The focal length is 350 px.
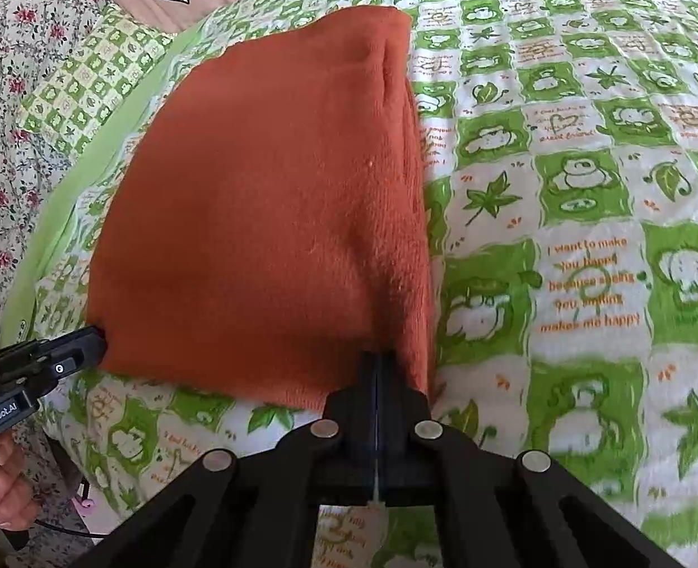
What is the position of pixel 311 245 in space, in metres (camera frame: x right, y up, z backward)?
(-0.014, 0.014, -0.128)

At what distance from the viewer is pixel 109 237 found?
0.182m

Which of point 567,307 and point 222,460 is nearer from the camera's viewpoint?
point 222,460

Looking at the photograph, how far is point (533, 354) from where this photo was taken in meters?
0.097

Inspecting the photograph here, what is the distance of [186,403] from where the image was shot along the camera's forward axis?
0.147m

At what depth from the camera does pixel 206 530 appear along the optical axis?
0.048 m

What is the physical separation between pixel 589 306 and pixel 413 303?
0.196 ft

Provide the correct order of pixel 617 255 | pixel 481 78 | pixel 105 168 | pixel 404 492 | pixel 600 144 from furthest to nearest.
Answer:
pixel 105 168 > pixel 481 78 > pixel 600 144 > pixel 617 255 > pixel 404 492

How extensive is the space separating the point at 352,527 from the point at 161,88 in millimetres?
555

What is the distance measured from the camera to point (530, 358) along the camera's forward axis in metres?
0.097

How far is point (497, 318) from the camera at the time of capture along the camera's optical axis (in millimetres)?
110

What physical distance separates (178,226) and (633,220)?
197 mm

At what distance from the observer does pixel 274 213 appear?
0.137m

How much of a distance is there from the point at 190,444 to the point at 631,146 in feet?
0.801

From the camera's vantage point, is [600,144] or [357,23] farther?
[357,23]

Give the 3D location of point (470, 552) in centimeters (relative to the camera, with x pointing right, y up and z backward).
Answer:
(1.9, -4.6, -4.3)

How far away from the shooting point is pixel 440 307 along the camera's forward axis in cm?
12.7

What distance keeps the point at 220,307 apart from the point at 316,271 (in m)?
0.046

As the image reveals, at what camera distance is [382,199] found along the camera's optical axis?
127 millimetres

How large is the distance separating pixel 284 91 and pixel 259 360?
0.146m

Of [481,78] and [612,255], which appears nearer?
[612,255]

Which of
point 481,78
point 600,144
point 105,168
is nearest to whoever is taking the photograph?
point 600,144

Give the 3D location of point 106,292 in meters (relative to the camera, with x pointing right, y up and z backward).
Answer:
(-0.151, -0.006, -0.175)
